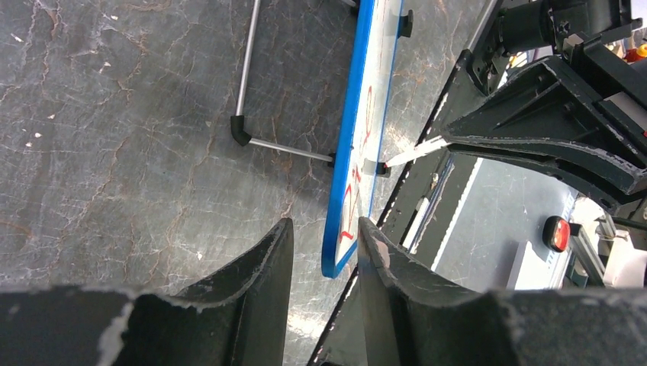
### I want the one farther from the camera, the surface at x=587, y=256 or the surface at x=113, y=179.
The surface at x=587, y=256, it's more distant.

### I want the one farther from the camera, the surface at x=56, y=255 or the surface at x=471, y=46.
The surface at x=471, y=46, it's more distant.

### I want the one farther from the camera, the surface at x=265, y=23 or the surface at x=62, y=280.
The surface at x=265, y=23, it's more distant.

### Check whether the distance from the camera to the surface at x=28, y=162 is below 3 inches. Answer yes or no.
No.

